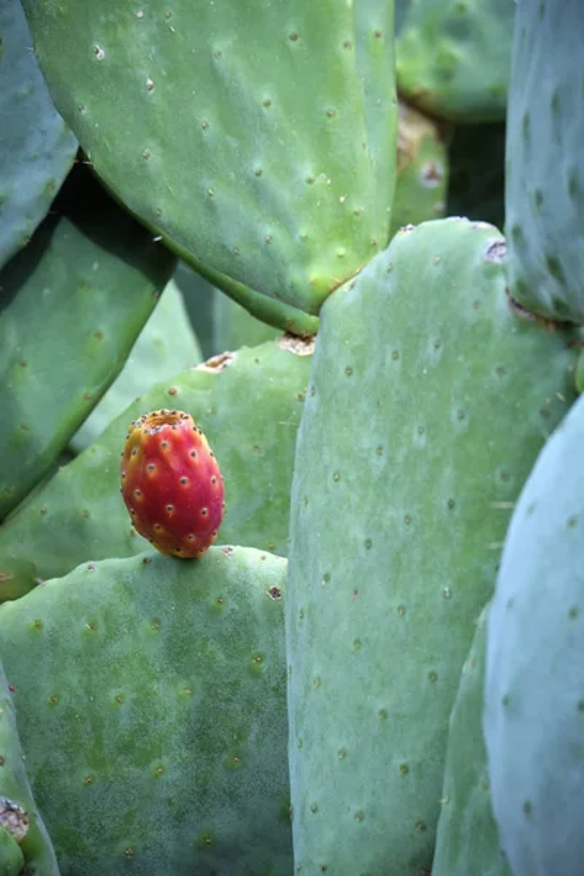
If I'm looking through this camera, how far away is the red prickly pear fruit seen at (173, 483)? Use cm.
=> About 96.1 cm from the camera.
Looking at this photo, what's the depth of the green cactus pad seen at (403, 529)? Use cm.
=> Maybe 85.0 cm.
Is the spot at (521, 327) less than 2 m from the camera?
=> Yep.
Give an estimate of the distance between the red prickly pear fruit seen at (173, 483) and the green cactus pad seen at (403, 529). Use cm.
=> roughly 15.7 cm
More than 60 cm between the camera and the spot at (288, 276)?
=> Yep.
